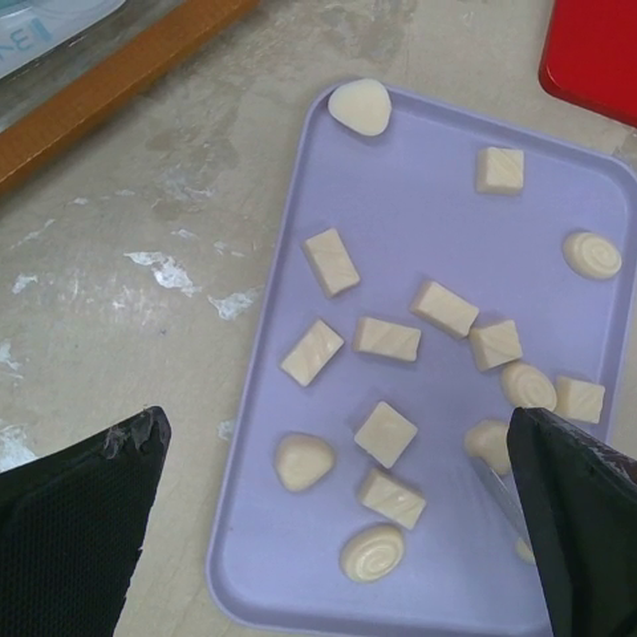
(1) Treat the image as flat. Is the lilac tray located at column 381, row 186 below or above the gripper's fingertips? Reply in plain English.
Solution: The lilac tray located at column 381, row 186 appears above the gripper's fingertips in the image.
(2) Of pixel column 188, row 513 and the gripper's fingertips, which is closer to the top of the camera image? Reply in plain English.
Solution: The gripper's fingertips are closer to the top edge than pixel column 188, row 513.
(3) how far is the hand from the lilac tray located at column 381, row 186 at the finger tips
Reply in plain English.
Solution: Approximately 8.3 in.
